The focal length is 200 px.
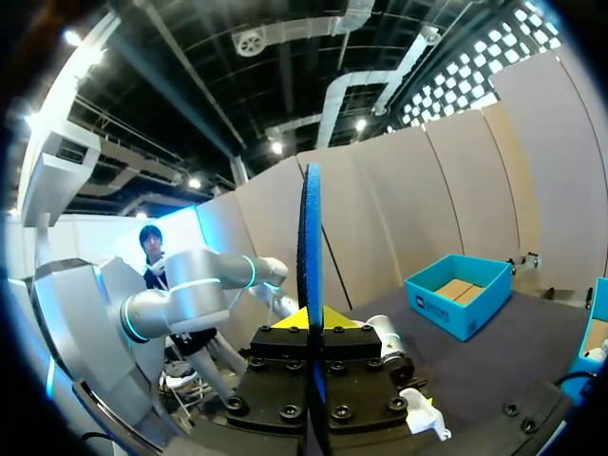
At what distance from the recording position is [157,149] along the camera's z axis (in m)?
3.918

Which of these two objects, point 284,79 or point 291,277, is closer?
point 291,277

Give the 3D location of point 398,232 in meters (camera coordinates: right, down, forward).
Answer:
(0.827, -0.015, 1.927)

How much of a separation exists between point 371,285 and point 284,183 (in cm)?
128.3

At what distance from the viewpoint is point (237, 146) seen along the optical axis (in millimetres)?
5672

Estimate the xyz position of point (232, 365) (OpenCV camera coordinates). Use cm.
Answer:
(-69.0, 106.7, 125.8)

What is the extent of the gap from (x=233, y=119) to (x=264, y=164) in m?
2.258

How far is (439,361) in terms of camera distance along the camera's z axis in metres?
0.424

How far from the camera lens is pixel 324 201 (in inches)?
69.69

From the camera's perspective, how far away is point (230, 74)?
9.702 feet

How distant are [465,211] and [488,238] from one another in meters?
0.416

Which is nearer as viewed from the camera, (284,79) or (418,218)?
(418,218)

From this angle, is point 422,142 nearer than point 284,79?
Yes

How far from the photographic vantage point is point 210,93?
3.233m

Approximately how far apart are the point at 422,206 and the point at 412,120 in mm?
5132

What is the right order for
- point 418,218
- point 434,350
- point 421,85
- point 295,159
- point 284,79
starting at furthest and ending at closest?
point 421,85 → point 284,79 → point 418,218 → point 295,159 → point 434,350

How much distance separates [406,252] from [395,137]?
1200 mm

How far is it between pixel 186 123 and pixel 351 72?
430.8 centimetres

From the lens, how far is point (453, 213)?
1.766m

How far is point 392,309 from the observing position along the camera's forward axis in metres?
0.847

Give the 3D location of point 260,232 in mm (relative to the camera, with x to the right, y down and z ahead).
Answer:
(-566, -14, 1947)

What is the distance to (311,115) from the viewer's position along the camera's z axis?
16.865 feet

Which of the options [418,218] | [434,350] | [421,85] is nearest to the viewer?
[434,350]
